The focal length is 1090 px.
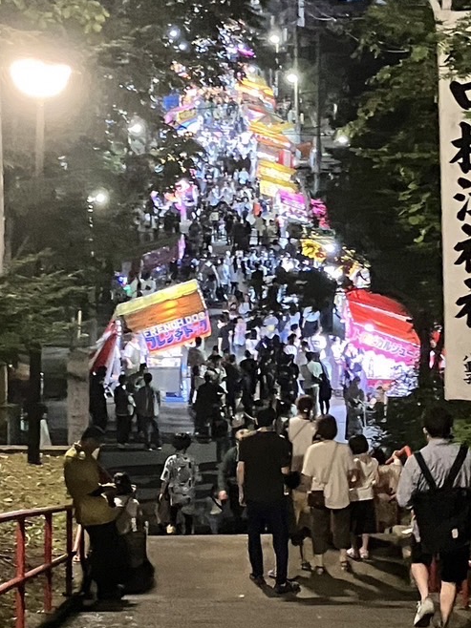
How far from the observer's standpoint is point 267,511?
10403mm

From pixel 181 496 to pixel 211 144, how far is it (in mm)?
46440

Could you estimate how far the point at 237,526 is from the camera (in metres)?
19.1

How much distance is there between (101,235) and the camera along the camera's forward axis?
71.6ft

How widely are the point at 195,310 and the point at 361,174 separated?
955cm

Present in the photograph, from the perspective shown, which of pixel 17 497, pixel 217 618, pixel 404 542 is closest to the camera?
pixel 217 618

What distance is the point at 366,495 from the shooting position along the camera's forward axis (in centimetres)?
1207

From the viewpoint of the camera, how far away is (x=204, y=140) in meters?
62.5

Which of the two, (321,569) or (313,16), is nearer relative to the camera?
(321,569)

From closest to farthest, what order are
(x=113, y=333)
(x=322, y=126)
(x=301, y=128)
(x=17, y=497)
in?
(x=17, y=497) < (x=113, y=333) < (x=322, y=126) < (x=301, y=128)

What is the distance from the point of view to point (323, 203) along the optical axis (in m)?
24.2

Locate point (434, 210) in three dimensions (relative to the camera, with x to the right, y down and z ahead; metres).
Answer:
(2.52, -1.31, 13.86)

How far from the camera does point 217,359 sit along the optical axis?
103 feet

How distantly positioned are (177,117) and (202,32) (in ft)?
97.8

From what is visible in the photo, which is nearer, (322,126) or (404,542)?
(404,542)

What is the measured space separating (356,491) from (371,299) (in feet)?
38.2

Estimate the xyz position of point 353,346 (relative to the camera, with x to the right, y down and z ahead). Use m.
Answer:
(2.90, 0.81, 26.57)

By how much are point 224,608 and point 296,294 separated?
2595cm

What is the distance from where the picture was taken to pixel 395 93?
1311cm

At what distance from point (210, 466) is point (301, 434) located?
15019mm

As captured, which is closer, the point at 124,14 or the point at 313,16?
the point at 124,14

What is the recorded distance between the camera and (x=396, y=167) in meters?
15.2

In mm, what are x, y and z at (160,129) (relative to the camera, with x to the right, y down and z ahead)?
(-1502, -3680, 22185)
